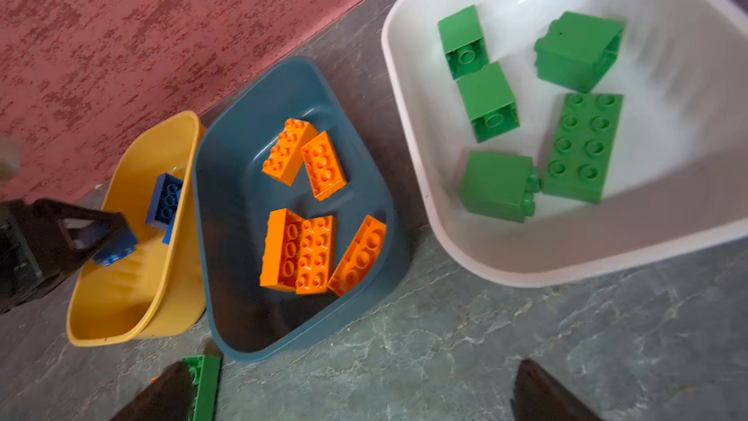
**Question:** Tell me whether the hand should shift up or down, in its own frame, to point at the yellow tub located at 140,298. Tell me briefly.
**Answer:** It's down in the gripper's frame.

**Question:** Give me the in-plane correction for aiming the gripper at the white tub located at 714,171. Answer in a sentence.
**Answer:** Lining the jaws up with the white tub located at 714,171 requires a translation of 20.5 cm right and 1.8 cm up.

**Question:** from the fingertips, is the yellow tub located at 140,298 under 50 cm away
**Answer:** yes

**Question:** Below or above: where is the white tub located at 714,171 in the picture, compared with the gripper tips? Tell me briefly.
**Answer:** The white tub located at 714,171 appears above the gripper tips in the picture.

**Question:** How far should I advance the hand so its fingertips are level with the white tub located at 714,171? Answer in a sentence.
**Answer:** The remaining forward travel before the fingers are even with the white tub located at 714,171 is 10.3 cm.

